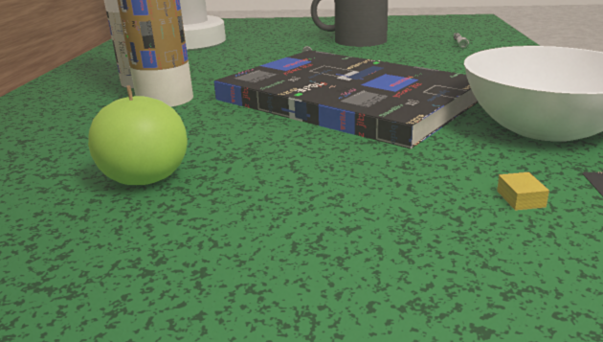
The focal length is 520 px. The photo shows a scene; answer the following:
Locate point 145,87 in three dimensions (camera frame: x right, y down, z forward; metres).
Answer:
(-0.161, -0.086, 0.548)

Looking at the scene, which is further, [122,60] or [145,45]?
[122,60]

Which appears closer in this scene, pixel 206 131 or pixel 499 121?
pixel 499 121

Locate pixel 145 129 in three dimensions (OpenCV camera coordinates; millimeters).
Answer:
(-106, -28, 361)

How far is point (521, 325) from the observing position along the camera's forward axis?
0.244 meters

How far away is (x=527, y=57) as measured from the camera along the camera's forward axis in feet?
1.666

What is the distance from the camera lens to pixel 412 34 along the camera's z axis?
845 mm

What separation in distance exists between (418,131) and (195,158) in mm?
189

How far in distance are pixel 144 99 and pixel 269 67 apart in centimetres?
24.5

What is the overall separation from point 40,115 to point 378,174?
1.199 ft

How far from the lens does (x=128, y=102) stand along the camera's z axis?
373 mm

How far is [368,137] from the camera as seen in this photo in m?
0.457

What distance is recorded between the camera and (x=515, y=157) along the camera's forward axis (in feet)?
1.342

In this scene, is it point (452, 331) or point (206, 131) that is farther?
point (206, 131)

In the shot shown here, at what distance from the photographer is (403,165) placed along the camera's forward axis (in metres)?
0.406

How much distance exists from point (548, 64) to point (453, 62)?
18.1 cm

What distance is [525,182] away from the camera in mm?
345
